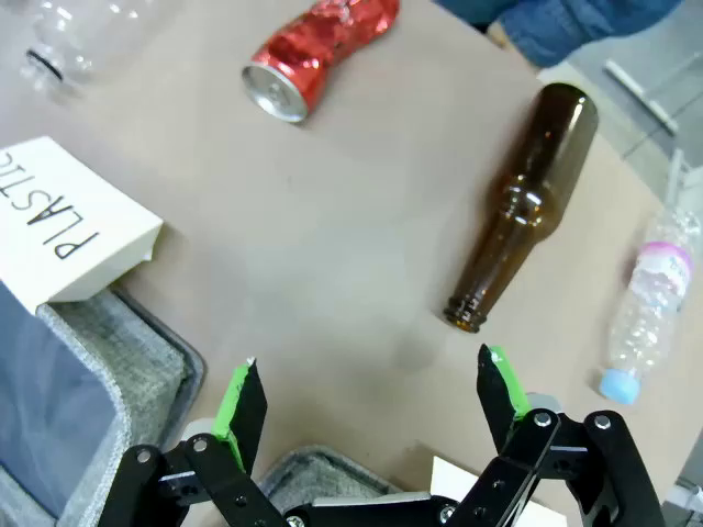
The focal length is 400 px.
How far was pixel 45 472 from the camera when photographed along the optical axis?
8.20 inches

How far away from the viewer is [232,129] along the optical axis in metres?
0.26

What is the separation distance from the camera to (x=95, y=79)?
249mm

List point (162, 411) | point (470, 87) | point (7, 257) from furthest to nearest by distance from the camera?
point (470, 87), point (162, 411), point (7, 257)

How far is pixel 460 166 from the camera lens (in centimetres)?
27.4

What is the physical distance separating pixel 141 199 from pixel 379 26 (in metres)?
0.21

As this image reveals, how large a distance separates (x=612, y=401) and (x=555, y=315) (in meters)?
0.10

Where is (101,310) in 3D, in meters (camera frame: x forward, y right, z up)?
(0.194, -0.139, -0.022)

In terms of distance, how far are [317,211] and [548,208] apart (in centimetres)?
14.8

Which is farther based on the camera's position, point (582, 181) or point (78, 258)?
point (582, 181)

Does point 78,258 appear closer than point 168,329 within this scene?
Yes

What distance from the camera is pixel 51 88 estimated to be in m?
0.24

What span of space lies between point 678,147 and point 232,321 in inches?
79.53

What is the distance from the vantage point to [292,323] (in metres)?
0.25

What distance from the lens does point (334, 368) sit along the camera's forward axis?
0.820ft

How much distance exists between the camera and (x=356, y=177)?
0.26 meters

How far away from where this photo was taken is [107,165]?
24.5 centimetres

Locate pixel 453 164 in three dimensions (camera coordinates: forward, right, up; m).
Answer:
(0.273, 0.072, 0.076)

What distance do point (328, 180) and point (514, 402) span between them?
19.4cm

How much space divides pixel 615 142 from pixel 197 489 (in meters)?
1.82

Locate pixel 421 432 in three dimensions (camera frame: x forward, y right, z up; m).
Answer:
(0.251, 0.047, -0.107)

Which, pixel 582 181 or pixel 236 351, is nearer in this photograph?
pixel 236 351

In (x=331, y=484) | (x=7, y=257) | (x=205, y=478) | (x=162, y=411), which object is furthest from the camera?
(x=331, y=484)
